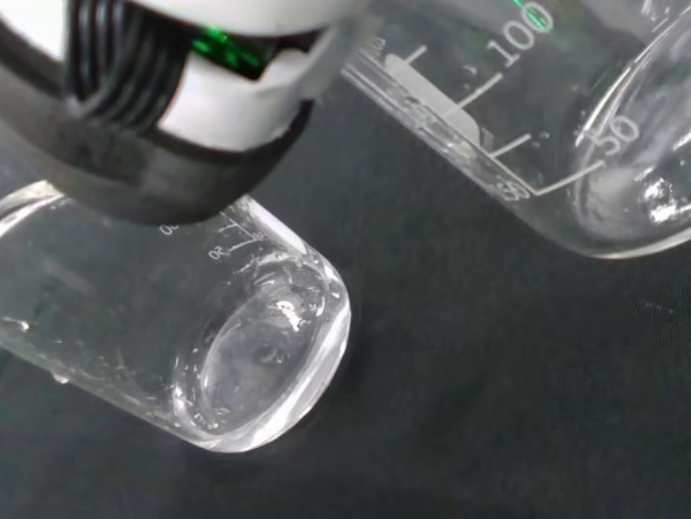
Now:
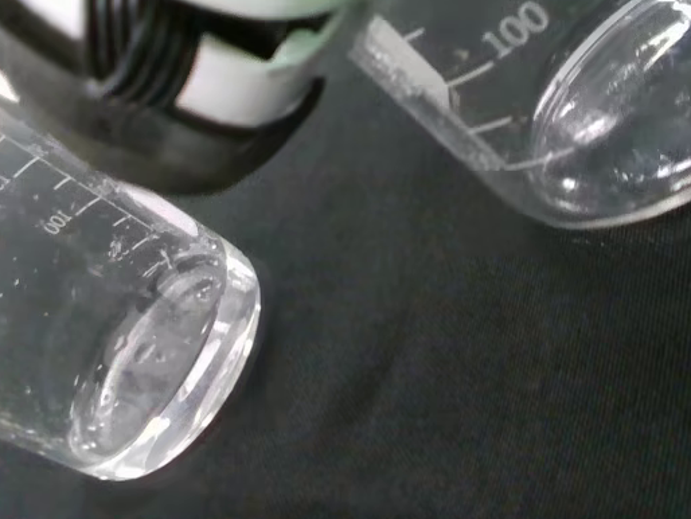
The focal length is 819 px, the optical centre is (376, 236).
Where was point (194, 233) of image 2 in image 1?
[295, 243]
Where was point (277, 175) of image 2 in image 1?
[351, 188]
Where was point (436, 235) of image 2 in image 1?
[518, 274]
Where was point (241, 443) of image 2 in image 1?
[343, 433]
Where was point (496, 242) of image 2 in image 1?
[576, 289]
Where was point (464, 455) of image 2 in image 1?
[556, 466]
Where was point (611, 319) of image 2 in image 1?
[680, 371]
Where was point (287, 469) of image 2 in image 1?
[391, 461]
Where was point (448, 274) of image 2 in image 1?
[532, 311]
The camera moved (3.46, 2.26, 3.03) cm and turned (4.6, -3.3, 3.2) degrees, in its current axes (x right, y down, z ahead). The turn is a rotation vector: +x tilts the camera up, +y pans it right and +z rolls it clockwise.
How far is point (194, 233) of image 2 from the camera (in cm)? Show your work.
Match in image 1: (295, 243)
Lens distortion: small
With the camera's turn undone = (295, 243) rotated by (-4.6, 3.3, -3.2) degrees = (345, 312)
Parallax in x = 345 - 194 = 151 px
Pixels from centre = 345 - 376 = -31 px
Depth = (focal length * move right - pixels from centre * move ahead) / parallax = (819 * 3.46 - (-31) * 3.03) / 151 = (2833.74 - (-93.93)) / 151 = 2927.67 / 151 = 19.4 cm
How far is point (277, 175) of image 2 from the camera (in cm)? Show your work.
Match in image 1: (351, 188)
Lens distortion: small
With the camera's turn undone = (351, 188) rotated by (-4.6, 3.3, -3.2) degrees = (397, 254)
Parallax in x = 397 - 277 = 120 px
Pixels from centre = 397 - 376 = 21 px
Depth = (focal length * move right - pixels from centre * move ahead) / parallax = (819 * 3.46 - 21 * 3.03) / 120 = (2833.74 - 63.63) / 120 = 2770.11 / 120 = 23.1 cm
